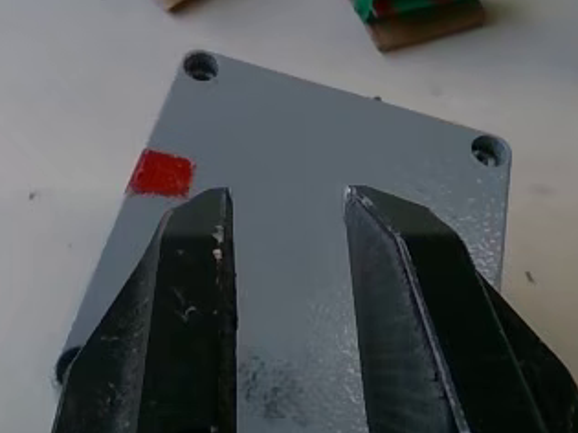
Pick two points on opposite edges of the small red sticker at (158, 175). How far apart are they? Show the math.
Real span ~ 1.1 cm
Endpoints: (134, 169), (189, 183)
Apparent span = sqrt((189 - 134)**2 + (183 - 169)**2) = 57 px
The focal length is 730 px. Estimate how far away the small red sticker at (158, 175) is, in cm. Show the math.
Depth = focal length * real span / apparent span = 730 * 1.1 / 57 = 14.1 cm
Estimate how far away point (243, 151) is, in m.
0.15
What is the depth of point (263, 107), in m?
0.15
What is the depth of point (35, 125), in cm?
20.7
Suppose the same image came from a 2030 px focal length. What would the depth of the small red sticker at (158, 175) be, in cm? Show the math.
Depth = focal length * real span / apparent span = 2030 * 1.1 / 57 = 39.2 cm
